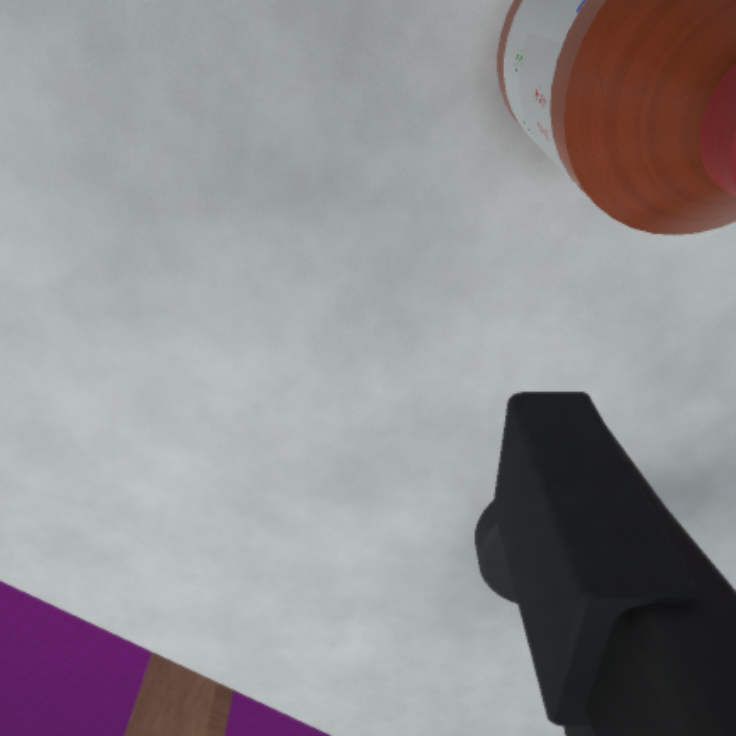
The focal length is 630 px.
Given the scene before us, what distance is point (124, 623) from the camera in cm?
40.2

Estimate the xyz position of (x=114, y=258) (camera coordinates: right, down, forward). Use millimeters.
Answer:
(-109, -47, 273)

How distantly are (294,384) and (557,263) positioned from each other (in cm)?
13.2

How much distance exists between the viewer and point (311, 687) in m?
0.437

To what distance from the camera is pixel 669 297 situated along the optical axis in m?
0.279

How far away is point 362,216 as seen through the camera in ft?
0.860

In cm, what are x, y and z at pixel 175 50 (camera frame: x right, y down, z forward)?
(-6.9, -11.4, 23.2)

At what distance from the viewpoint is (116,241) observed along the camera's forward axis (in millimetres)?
269

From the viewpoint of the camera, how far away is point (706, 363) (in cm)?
29.6

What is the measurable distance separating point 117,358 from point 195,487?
0.278 ft

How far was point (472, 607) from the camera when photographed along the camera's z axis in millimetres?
390

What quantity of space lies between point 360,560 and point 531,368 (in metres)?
0.157

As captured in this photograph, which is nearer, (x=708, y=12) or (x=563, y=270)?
(x=708, y=12)

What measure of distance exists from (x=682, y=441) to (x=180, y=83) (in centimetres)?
28.3

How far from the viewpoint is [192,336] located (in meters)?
0.292

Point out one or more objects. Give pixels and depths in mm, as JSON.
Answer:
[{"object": "bottle", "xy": [684, 72], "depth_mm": 126}]
